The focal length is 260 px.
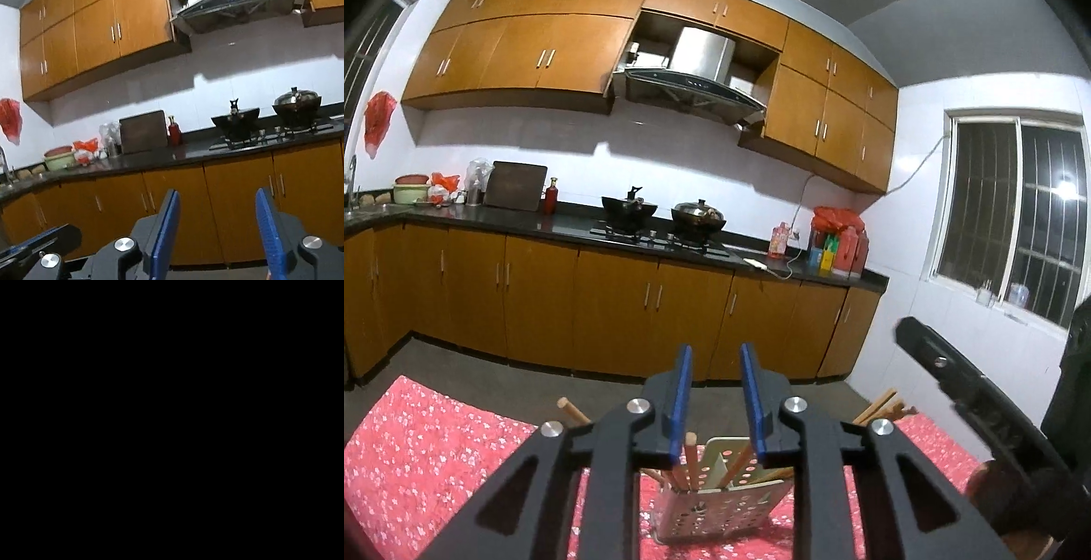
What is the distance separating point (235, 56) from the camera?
1.81 metres

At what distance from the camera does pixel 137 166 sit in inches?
61.41

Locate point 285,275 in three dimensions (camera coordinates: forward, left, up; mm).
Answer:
(61, -31, -40)

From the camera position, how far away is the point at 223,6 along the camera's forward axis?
1.38 m

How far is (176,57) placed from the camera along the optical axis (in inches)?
77.99

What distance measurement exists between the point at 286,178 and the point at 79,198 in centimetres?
140.8

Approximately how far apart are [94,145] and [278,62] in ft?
5.65

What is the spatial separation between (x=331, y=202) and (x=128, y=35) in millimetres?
1693

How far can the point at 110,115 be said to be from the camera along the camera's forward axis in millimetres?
2266

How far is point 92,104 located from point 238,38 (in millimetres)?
1442

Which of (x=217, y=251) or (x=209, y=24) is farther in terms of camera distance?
(x=209, y=24)

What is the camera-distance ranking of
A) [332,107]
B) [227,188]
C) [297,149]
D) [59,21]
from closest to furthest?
1. [297,149]
2. [227,188]
3. [332,107]
4. [59,21]

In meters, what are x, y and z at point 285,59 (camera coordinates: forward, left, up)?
(1.675, -0.818, 0.595)

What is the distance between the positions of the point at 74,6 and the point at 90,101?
89.0cm

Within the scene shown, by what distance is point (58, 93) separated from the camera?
233.4cm

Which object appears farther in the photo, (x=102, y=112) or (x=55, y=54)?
(x=102, y=112)

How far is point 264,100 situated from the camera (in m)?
1.77

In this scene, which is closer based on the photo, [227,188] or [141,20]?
[227,188]

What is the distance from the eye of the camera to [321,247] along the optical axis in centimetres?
6.5

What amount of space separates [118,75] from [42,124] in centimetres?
102.6

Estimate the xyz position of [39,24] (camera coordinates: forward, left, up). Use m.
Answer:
(2.037, 1.329, 1.059)

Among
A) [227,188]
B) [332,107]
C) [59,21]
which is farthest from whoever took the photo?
[59,21]

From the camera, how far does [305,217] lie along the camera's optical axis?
123.6 centimetres
